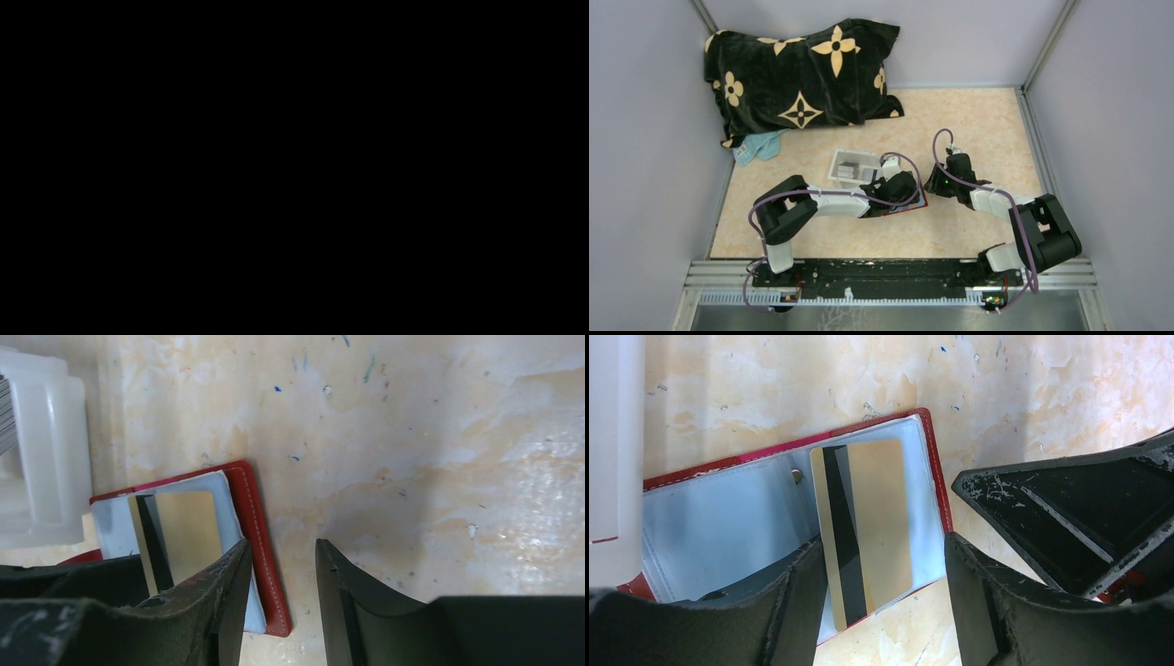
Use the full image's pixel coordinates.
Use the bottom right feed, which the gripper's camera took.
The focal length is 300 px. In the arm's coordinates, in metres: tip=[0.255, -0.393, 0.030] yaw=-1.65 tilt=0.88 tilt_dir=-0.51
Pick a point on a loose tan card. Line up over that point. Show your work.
Loose tan card: at (879, 507)
Going straight down, the gripper lands at: (884, 538)
Error right in the image: about -0.003 m
Error up in the image: about 0.016 m
Image right, in the arm's axes = (cos(yaw), sin(yaw)) = (cos(-1.65), sin(-1.65)) = (-0.079, -0.997)
Image up, in the arm's axes = (-sin(yaw), cos(yaw)) = (0.997, -0.079)
Move = error right * image right + error up * image up = -0.003 * (-0.079, -0.997) + 0.016 * (0.997, -0.079) = (0.016, 0.002) m
New position = tip + move = (0.255, -0.393) + (0.016, 0.002) = (0.271, -0.391) m
Distance to move = sqrt(0.016^2 + 0.002^2) = 0.016 m
Lined up before moving (within 0.02 m)? 0.016 < 0.02, so yes
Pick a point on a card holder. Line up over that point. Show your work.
Card holder: at (726, 514)
Going straight down, the gripper lands at: (884, 538)
Error right in the image: about -0.070 m
Error up in the image: about 0.014 m
Image right, in the arm's axes = (cos(yaw), sin(yaw)) = (cos(-1.65), sin(-1.65)) = (-0.079, -0.997)
Image up, in the arm's axes = (-sin(yaw), cos(yaw)) = (0.997, -0.079)
Move = error right * image right + error up * image up = -0.070 * (-0.079, -0.997) + 0.014 * (0.997, -0.079) = (0.019, 0.069) m
New position = tip + move = (0.255, -0.393) + (0.019, 0.069) = (0.274, -0.324) m
Distance to move = sqrt(0.019^2 + 0.069^2) = 0.072 m
Lined up before moving (within 0.02 m)? 0.072 >= 0.02, so no
